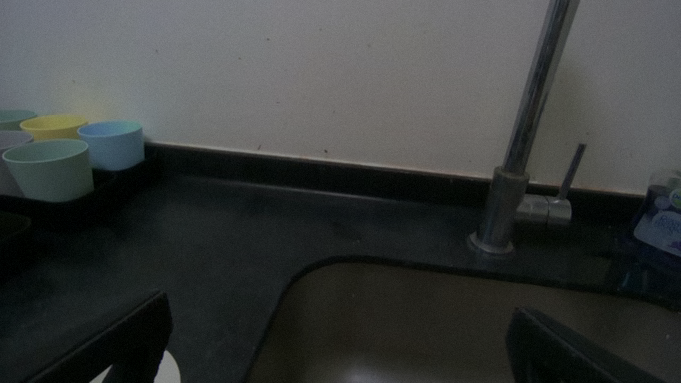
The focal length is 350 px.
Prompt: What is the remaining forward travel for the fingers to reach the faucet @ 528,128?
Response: 27.0 cm

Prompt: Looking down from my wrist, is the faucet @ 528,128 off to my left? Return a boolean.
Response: false

